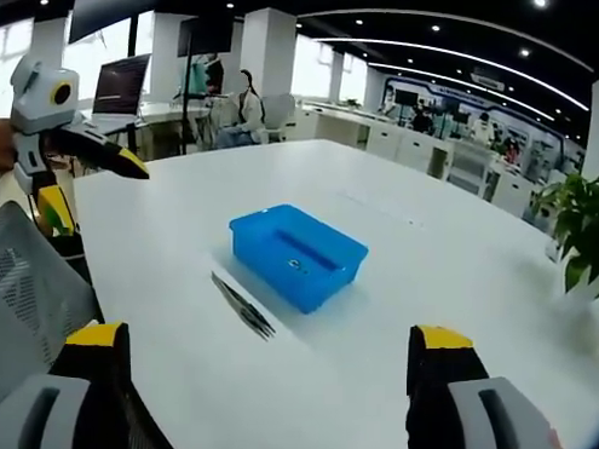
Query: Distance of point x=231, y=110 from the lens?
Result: 231.2 centimetres
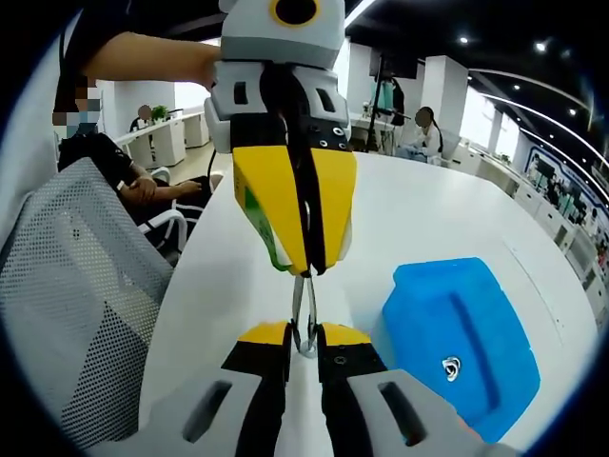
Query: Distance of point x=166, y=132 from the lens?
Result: 222.6 centimetres
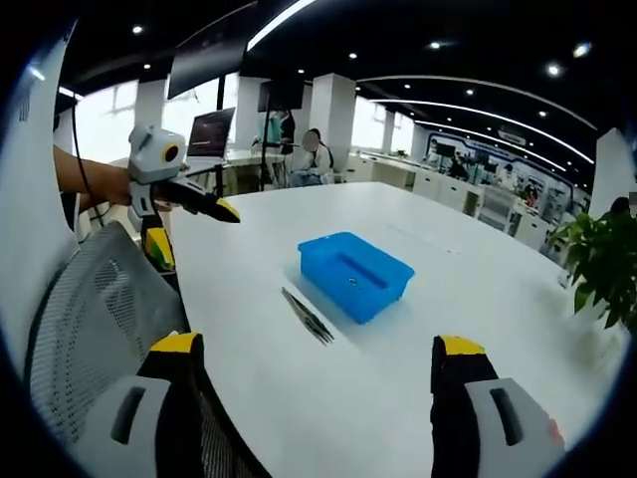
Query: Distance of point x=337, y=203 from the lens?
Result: 76.5 centimetres
